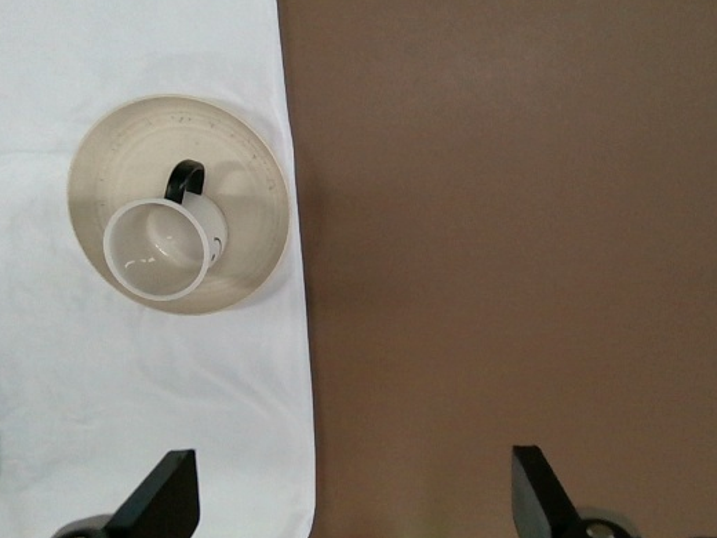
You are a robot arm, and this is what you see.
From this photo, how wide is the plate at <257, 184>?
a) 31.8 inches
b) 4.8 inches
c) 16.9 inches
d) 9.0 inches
d)
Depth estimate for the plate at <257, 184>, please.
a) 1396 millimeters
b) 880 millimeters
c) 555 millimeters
c)
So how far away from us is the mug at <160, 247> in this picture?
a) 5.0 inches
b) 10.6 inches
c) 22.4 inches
c)
